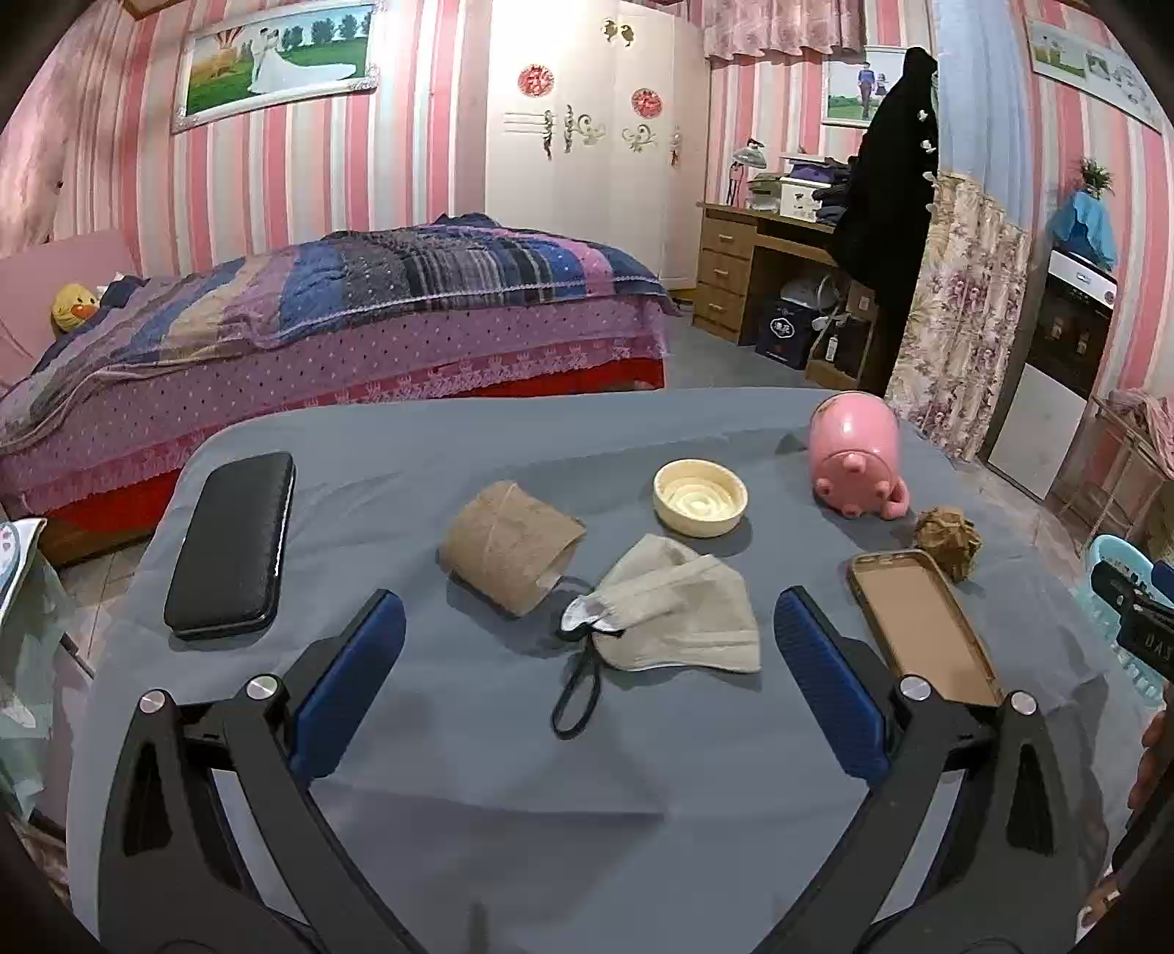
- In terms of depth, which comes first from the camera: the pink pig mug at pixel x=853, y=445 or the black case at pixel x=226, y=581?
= black case
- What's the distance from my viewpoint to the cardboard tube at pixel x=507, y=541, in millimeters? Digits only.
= 212
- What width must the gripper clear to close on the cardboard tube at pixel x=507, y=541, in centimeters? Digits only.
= 6
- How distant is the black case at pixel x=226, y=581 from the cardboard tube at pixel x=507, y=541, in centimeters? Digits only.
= 17
